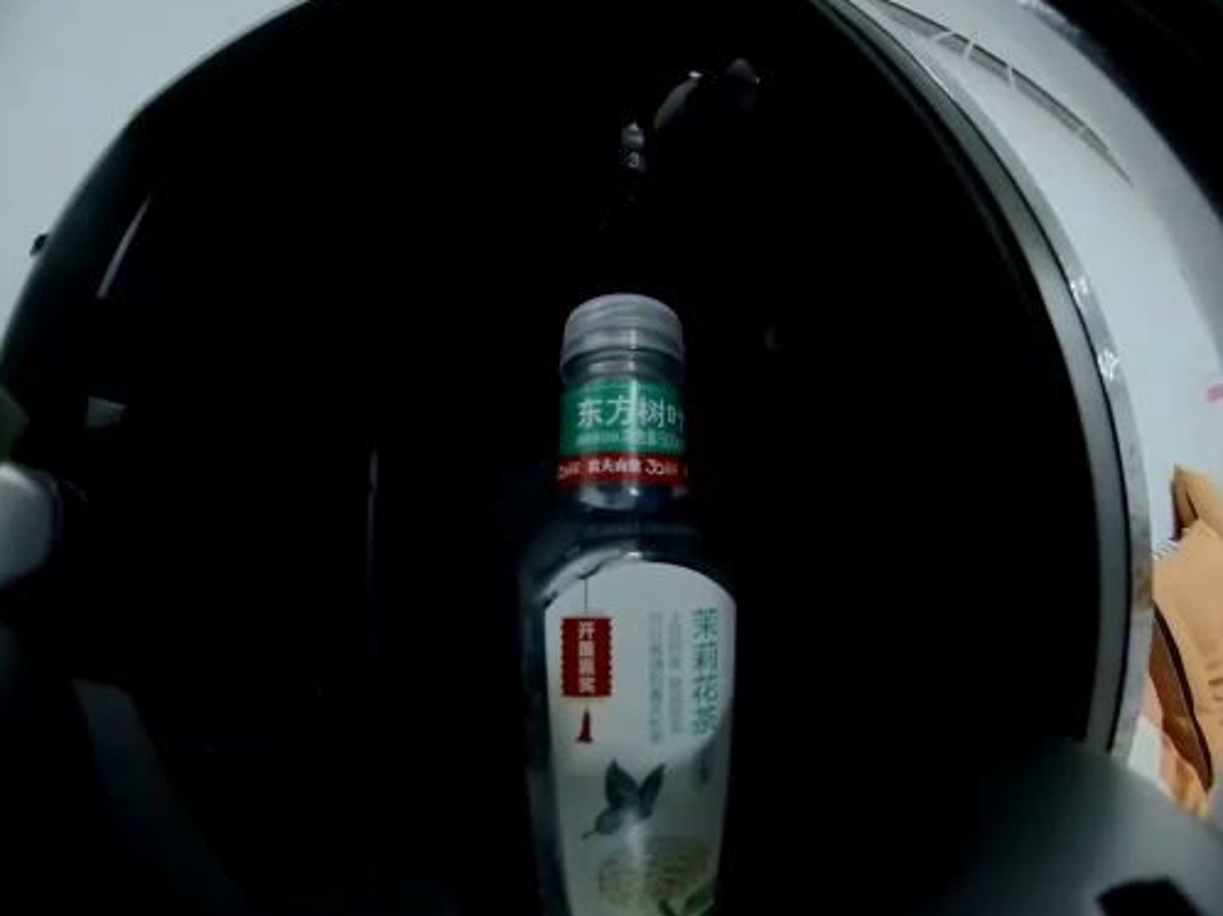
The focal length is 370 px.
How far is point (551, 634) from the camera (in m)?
0.084
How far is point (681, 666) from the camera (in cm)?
8.0
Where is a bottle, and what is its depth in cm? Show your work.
Pixel: (625, 600)
Opposite edges: (524, 632), (733, 632)
Apparent size = 733 - 524 = 209 px
Real size ≈ 5.2 cm
Distance = focal length · real size / apparent size = 370 · 5.2 / 209 = 9.2 cm
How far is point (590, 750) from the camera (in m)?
0.074
